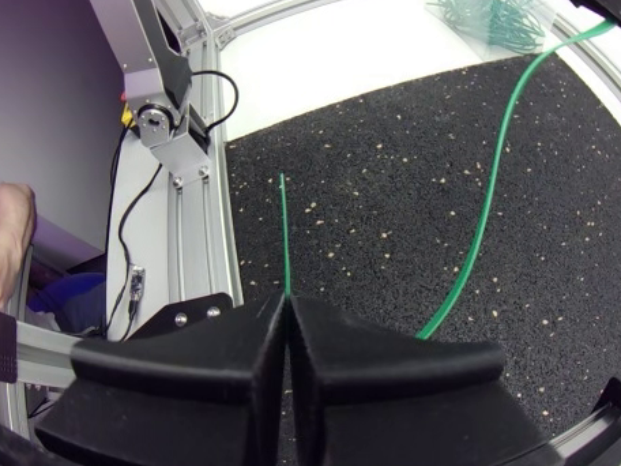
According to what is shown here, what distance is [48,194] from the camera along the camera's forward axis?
1025 millimetres

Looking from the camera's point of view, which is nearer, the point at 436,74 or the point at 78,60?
the point at 436,74

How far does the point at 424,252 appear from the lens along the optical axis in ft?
0.952

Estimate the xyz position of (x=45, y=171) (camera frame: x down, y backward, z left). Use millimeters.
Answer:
(-264, -1003, 1198)

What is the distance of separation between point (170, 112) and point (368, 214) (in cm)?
23.5

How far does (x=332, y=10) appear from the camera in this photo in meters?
0.531

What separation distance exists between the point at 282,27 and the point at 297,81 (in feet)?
0.694

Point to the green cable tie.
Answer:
(488,202)

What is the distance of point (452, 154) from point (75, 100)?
5.584 ft

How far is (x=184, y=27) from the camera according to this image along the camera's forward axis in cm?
51.5

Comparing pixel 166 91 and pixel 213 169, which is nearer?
pixel 166 91

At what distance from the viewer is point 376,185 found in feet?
1.087

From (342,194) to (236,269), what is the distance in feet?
0.466

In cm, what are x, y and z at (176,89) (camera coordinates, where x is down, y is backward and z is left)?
(-14.8, -27.3, 13.7)

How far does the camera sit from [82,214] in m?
1.240

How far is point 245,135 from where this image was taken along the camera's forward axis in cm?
42.6

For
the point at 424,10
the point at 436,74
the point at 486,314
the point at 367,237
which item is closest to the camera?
the point at 486,314

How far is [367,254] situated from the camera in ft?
0.999
